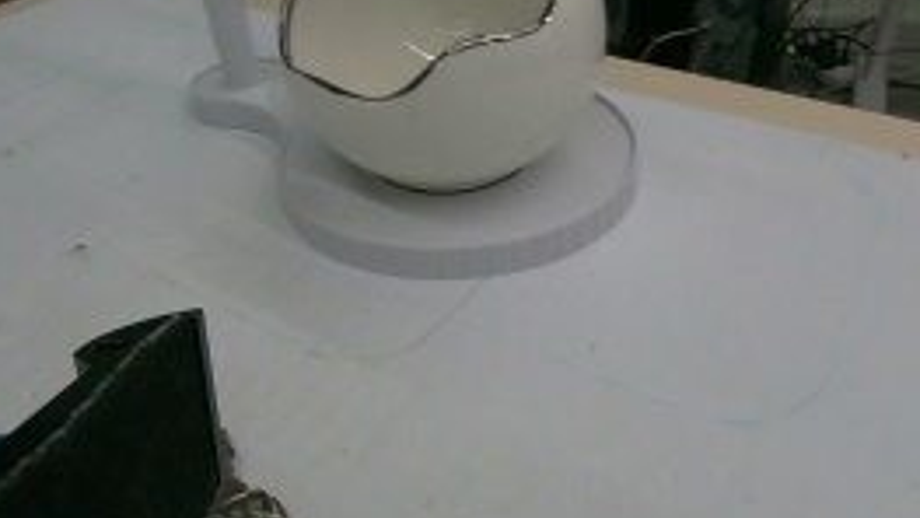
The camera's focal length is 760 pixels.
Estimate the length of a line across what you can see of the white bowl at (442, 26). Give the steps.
Actual size: about 13.1 cm
Opposite edges: (281, 45), (603, 45)
Size in pixels = 603 - 281 = 322 px
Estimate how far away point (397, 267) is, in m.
0.305
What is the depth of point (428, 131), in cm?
27.8
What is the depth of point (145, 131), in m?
0.410
